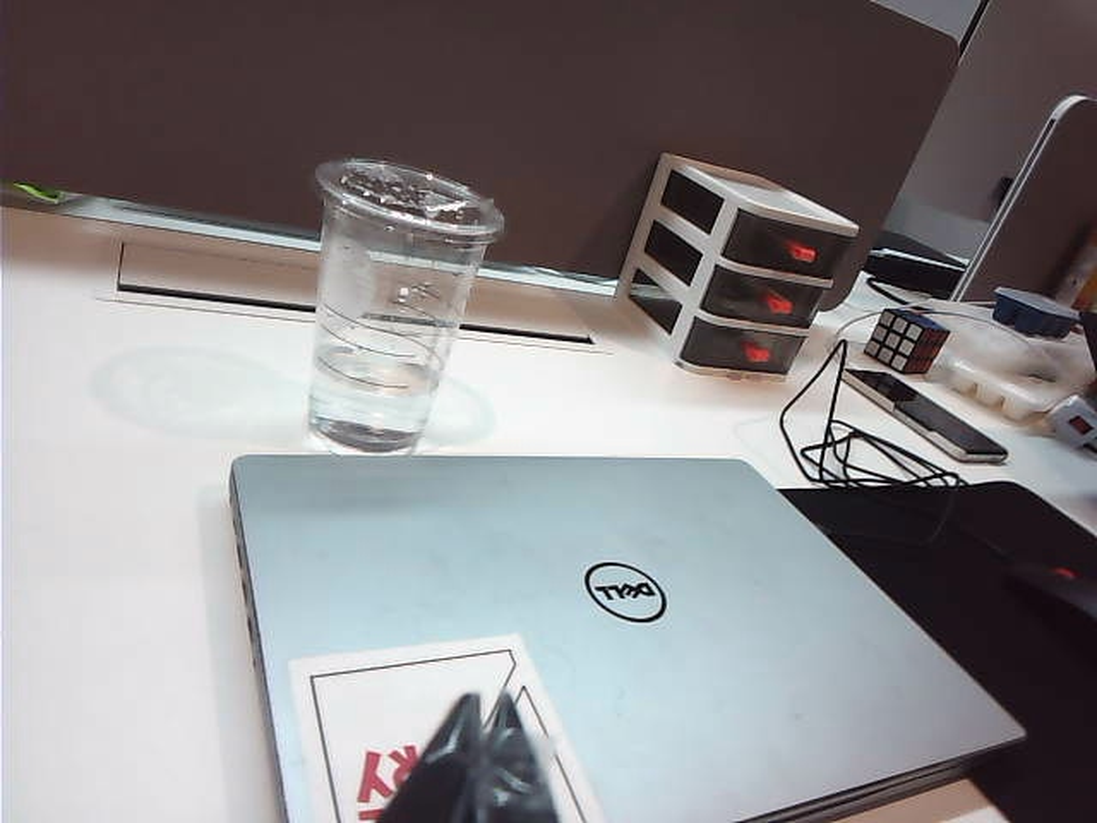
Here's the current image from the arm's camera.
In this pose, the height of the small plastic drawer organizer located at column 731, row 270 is 156 mm.
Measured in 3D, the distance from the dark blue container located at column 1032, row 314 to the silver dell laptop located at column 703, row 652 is 759 mm.
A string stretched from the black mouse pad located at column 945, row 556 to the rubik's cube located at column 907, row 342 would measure 429 mm.
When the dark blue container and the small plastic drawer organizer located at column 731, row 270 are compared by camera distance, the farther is the dark blue container.
